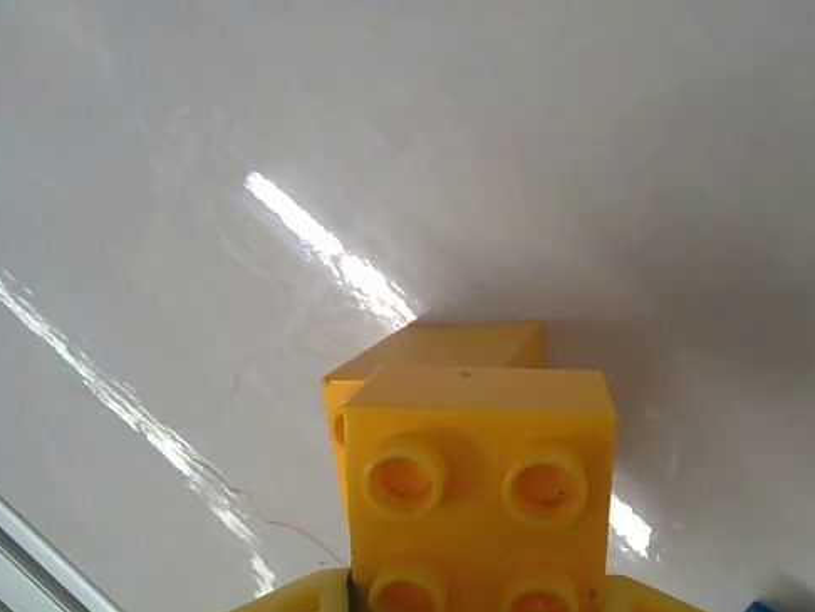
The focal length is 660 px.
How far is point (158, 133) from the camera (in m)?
0.151
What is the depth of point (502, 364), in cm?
11.2
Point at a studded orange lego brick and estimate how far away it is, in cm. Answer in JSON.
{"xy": [480, 466], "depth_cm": 7.5}
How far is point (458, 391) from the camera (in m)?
0.082
